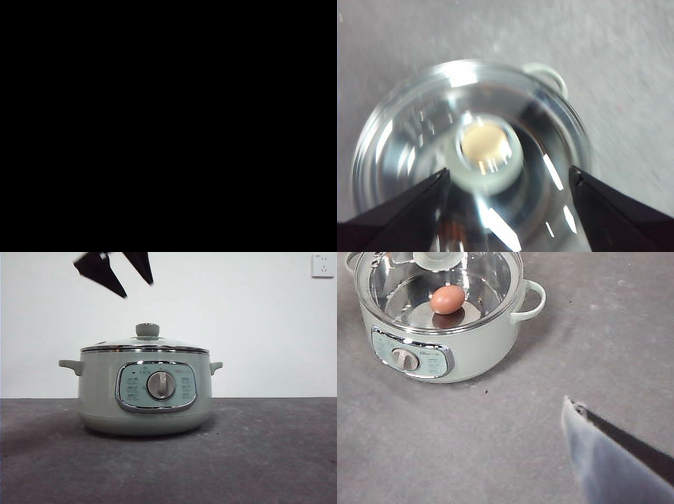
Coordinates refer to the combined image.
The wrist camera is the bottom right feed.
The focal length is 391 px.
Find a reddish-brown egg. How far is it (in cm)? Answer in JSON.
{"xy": [447, 299], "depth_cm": 59.3}
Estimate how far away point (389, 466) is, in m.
0.519
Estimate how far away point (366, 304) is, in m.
0.529
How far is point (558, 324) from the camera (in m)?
0.660
